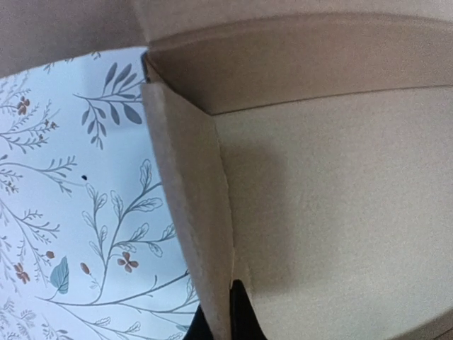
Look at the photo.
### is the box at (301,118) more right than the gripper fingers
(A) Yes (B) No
(A)

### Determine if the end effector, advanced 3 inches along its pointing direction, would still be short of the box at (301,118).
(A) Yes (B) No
(B)

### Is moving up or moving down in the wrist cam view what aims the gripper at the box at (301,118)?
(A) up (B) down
(A)

